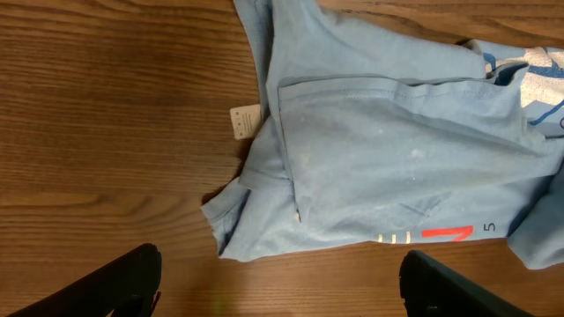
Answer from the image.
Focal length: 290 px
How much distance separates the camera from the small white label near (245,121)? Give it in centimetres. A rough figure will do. 23 cm
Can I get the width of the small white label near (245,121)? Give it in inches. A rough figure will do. 1 in
